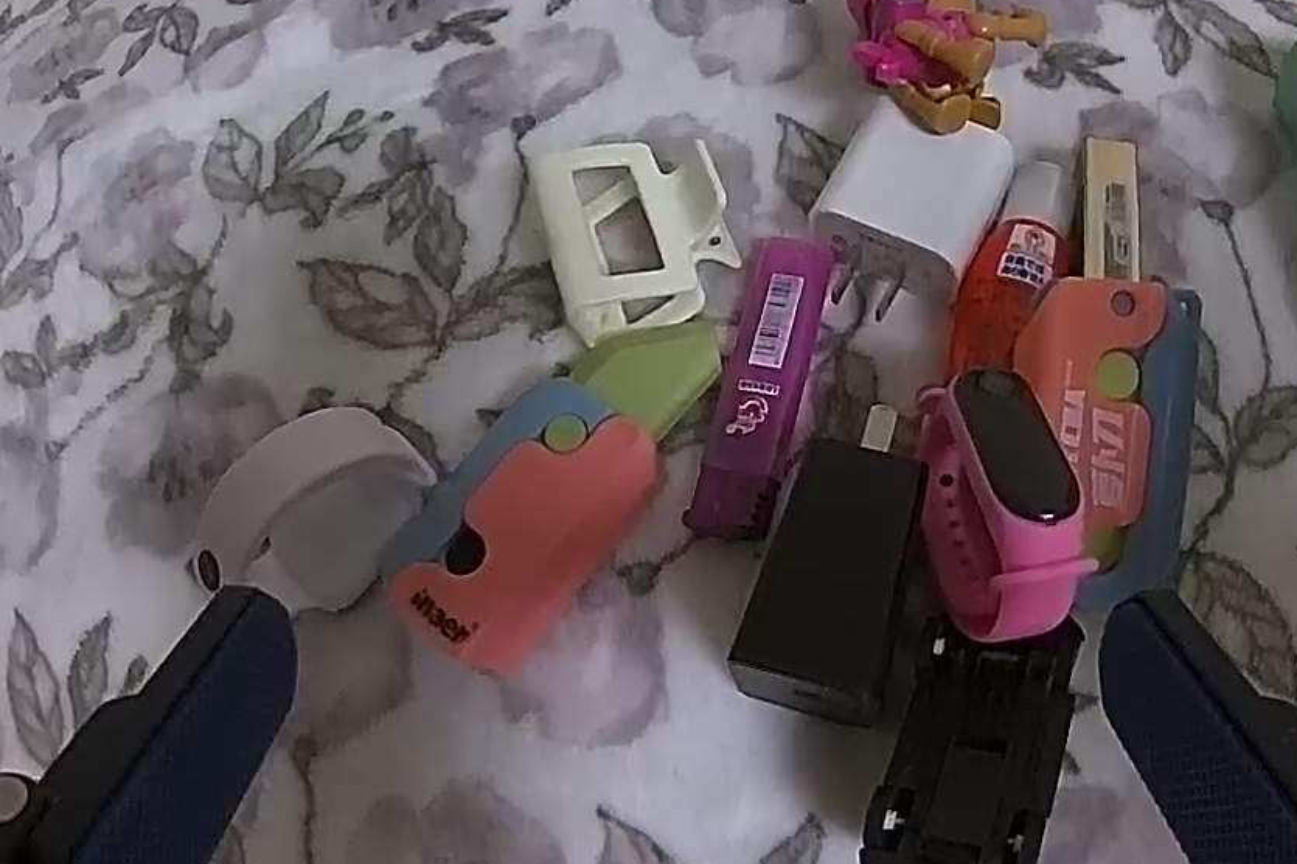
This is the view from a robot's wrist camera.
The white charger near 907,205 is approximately 0.042 meters in width.
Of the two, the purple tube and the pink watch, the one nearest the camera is the pink watch.
